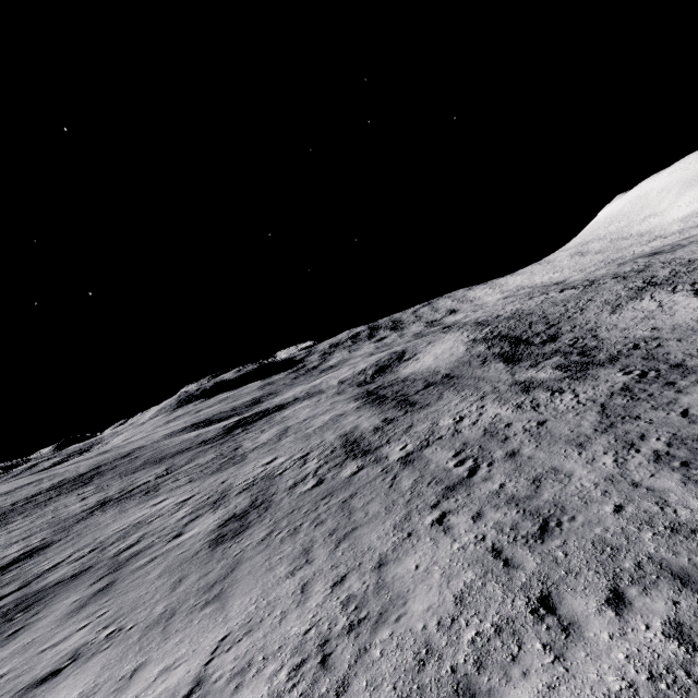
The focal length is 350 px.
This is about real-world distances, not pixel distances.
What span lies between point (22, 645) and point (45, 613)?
197cm

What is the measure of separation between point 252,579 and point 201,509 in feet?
34.4

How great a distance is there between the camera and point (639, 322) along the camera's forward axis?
30.7 m

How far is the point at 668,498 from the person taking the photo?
25.6 ft

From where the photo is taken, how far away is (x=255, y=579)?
34.2ft

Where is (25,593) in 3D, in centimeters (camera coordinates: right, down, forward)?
(-1472, 1115, 1589)

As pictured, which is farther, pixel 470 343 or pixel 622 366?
pixel 470 343

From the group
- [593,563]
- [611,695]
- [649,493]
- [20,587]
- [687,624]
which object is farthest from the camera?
[20,587]

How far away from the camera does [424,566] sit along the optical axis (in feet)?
27.1

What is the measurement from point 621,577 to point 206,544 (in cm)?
1409

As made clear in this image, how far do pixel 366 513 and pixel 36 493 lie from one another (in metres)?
49.1

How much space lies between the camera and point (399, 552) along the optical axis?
30.2ft

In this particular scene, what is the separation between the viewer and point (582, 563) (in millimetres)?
6727

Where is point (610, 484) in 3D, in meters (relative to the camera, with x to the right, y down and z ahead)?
(6.80, 3.53, 9.09)

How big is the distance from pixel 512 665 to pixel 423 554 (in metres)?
3.63

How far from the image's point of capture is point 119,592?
12.8 meters

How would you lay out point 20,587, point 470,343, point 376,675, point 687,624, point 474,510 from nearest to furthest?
point 687,624
point 376,675
point 474,510
point 20,587
point 470,343

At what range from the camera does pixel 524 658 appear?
5.24m

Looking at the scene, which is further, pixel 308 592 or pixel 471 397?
pixel 471 397

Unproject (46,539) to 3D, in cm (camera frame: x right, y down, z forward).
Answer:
(-2077, 1306, 2395)

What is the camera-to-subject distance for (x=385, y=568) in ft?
28.5

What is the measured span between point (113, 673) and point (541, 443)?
1440 cm

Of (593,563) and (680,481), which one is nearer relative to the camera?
(593,563)
